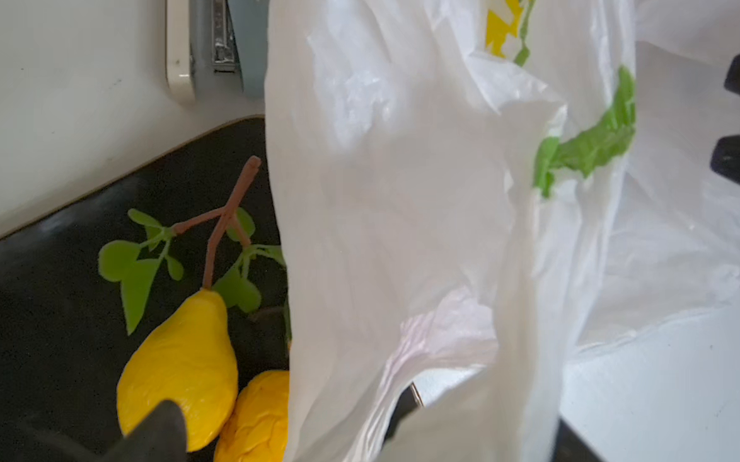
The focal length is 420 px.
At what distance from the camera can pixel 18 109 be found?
23.3 cm

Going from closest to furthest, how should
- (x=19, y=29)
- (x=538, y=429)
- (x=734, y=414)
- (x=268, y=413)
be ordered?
(x=538, y=429) < (x=268, y=413) < (x=19, y=29) < (x=734, y=414)

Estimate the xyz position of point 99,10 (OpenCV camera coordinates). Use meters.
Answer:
(-0.171, -0.131, 0.248)

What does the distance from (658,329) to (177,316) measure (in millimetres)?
308

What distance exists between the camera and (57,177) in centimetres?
23.4

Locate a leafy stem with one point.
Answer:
(233, 207)

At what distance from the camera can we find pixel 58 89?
23.9cm

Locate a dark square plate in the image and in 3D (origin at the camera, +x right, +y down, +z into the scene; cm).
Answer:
(13, 342), at (-17.6, 5.0, 20.8)

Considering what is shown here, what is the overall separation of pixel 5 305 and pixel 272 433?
14.9 cm

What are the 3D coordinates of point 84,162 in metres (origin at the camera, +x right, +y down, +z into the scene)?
(-0.167, -0.038, 0.238)

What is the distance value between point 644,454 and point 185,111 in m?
0.36

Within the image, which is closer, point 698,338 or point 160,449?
point 160,449

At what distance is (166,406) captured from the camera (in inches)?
3.56

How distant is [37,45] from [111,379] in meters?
0.19

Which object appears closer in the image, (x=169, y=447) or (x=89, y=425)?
(x=169, y=447)

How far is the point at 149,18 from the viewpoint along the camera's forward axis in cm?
25.4

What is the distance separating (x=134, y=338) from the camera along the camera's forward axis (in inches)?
8.75

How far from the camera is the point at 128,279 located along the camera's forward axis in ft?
0.73

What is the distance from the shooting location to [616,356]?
0.30 m
